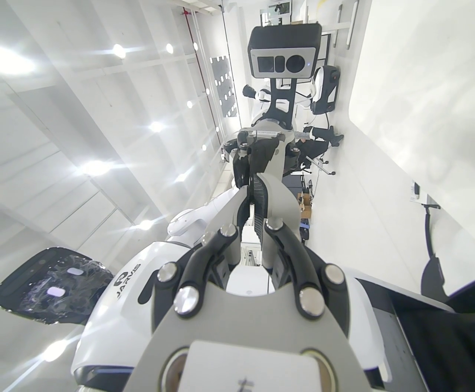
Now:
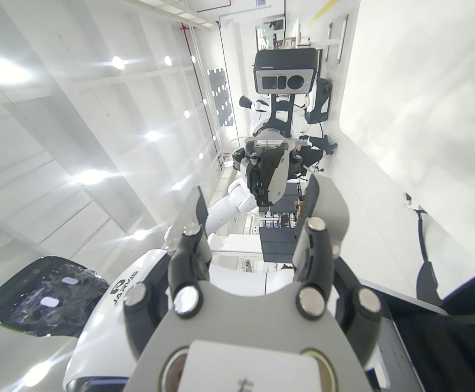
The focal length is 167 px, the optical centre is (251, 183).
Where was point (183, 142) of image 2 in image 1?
[187, 133]
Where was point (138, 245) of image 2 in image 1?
[144, 235]
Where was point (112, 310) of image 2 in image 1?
[115, 302]
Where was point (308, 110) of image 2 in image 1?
[314, 99]
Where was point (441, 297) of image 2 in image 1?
[448, 294]
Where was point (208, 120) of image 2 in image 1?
[211, 111]
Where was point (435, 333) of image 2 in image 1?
[439, 330]
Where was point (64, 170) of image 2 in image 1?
[69, 161]
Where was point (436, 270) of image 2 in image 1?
[443, 266]
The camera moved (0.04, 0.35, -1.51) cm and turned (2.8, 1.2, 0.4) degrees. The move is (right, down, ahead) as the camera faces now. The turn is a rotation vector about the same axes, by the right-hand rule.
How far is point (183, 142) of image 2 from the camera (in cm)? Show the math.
In image 1: (187, 133)
Lens distortion: small
Corrected for the turn = (187, 133) rotated by (-2.8, -1.2, -0.4) degrees = (184, 142)
Shift in x = 184 - 183 = 1 px, too small to triangulate
Estimated depth ≈ 606.5 cm
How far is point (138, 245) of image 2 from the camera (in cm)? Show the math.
In image 1: (144, 235)
Lens distortion: small
Corrected for the turn = (144, 235) rotated by (-2.8, -1.2, -0.4) degrees = (138, 246)
Shift in y = 246 - 245 = 1 px, too small to triangulate
Estimated depth ≈ 451.8 cm
